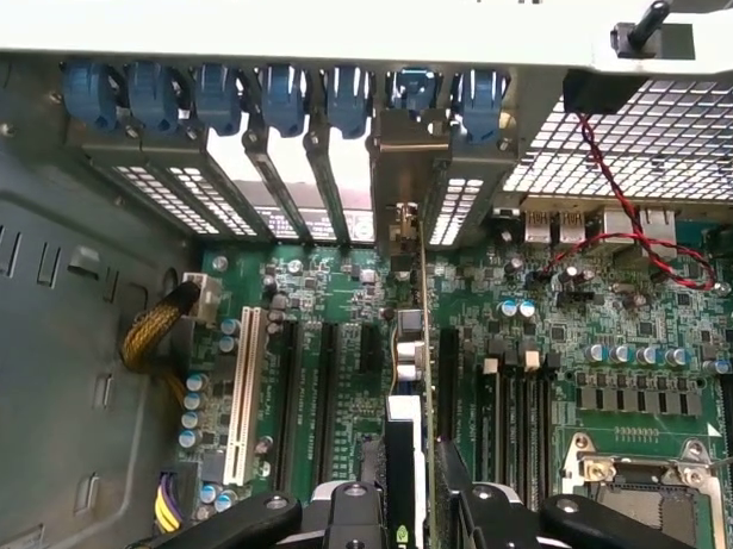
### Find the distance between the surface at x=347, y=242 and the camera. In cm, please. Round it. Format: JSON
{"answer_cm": 25}

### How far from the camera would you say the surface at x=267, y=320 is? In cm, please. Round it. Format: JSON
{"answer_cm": 25}

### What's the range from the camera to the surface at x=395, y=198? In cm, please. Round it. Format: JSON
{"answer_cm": 18}

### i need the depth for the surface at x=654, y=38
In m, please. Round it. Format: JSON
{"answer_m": 0.11}

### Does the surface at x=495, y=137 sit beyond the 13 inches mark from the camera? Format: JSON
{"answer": false}

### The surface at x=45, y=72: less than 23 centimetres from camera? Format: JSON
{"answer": true}

